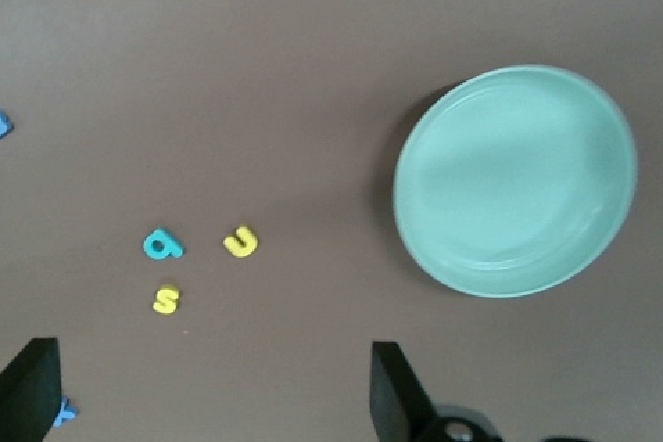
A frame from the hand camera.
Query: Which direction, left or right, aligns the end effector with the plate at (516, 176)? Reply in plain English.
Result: Looks like right.
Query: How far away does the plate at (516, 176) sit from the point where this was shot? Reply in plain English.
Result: I'd estimate 46.0 centimeters.
